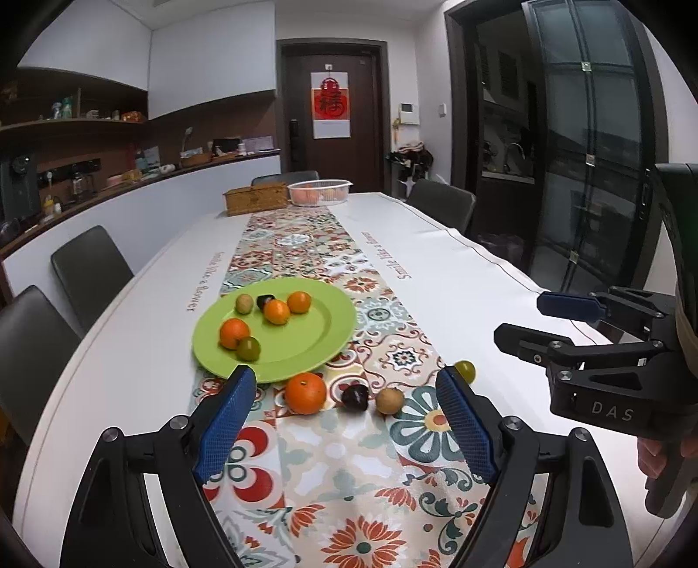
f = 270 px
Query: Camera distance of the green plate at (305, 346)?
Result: around 12.4 inches
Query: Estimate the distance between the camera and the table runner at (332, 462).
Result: around 7.6 inches
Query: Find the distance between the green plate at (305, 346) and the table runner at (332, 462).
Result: around 5.9 inches
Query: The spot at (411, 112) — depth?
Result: around 76.6 inches
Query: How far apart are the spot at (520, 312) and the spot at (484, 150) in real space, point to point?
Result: around 74.7 inches
